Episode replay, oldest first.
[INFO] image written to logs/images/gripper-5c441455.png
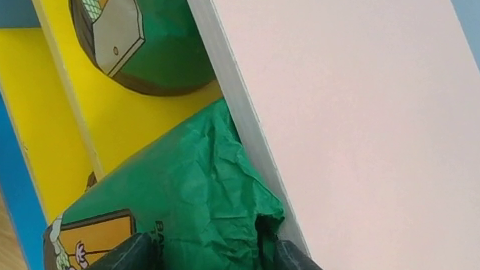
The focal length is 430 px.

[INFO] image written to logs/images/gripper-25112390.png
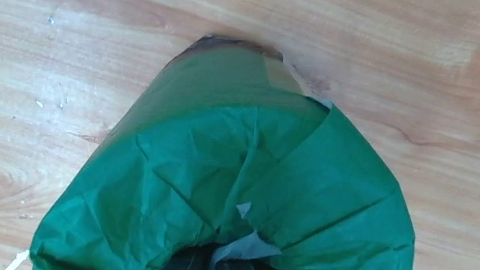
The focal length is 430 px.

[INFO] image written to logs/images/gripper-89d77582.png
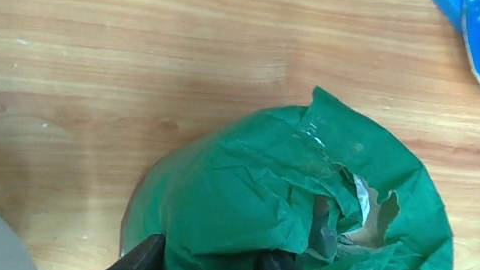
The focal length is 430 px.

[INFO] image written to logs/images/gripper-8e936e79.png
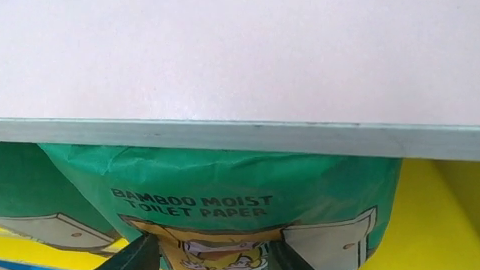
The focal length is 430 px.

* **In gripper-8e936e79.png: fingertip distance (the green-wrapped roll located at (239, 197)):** 2.1 inches
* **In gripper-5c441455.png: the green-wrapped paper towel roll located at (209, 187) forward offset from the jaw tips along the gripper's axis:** 0.4 inches
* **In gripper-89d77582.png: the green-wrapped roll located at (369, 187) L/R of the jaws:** right
